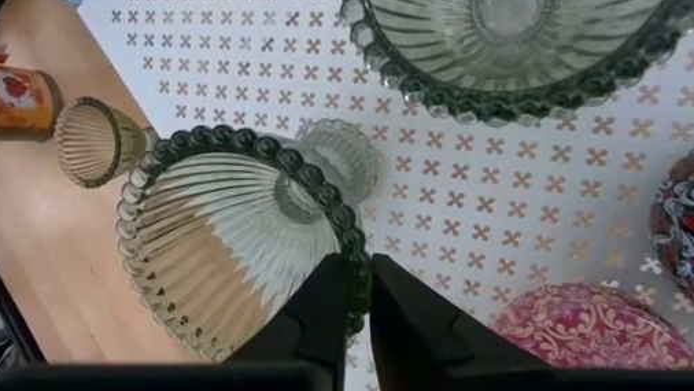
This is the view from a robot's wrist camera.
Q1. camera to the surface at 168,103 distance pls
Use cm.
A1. 21.8

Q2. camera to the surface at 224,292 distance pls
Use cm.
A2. 12.0

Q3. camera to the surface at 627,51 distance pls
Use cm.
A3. 8.2

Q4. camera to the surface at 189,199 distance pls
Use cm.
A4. 11.7

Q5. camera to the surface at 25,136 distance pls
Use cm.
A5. 43.1

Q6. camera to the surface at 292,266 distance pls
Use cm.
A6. 12.3

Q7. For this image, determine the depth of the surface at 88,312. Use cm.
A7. 46.7

